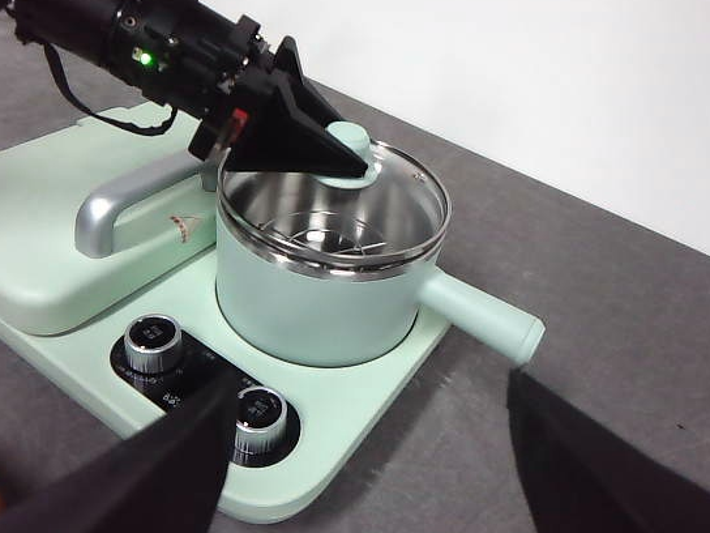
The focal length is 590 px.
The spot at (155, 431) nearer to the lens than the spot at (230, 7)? yes
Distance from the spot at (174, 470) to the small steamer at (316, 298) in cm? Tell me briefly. Best guess: 26.1 centimeters.
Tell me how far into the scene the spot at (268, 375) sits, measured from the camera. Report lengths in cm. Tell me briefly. About 38.6 centimeters.
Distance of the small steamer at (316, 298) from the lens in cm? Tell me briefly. Depth: 35.4 centimeters.
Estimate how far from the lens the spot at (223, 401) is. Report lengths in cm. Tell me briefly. Approximately 11.2 centimeters.
